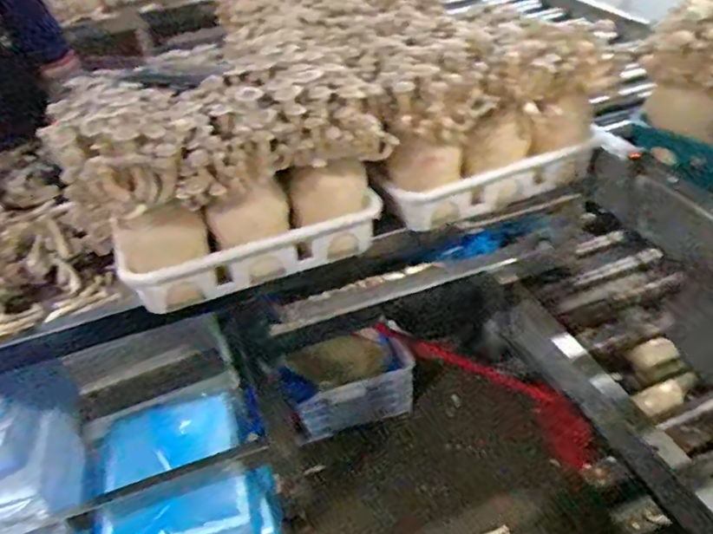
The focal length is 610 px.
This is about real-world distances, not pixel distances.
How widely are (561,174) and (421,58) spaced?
39.0cm

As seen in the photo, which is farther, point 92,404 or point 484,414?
point 92,404

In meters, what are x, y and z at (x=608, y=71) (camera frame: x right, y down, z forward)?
(0.465, -0.361, 1.118)

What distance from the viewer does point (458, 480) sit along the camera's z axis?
1.768 m

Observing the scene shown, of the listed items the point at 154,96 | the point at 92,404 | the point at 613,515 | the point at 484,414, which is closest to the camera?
the point at 154,96

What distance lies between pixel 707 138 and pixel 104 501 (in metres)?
1.471

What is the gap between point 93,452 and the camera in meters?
1.762

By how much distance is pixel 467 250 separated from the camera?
4.256ft

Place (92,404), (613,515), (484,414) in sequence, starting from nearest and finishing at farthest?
(613,515), (484,414), (92,404)

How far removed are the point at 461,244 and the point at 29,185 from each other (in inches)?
41.48

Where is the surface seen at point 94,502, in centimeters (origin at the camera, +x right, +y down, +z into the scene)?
(-59.4, 53.3, 137.2)

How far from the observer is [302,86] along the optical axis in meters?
0.969

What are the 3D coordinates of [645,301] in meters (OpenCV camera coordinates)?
(0.960, 0.114, 2.013)

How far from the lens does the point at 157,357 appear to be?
221.6 centimetres

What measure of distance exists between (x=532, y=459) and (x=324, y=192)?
1129 millimetres

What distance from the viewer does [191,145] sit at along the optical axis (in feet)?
2.878

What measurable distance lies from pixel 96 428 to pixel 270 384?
60.0 centimetres

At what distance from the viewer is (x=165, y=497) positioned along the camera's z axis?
1403mm

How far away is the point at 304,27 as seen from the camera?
4.620ft

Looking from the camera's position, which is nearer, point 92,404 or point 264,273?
point 264,273

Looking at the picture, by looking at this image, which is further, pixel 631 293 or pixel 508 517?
pixel 631 293

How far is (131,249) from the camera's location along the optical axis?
100.6 centimetres

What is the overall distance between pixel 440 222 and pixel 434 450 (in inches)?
36.22
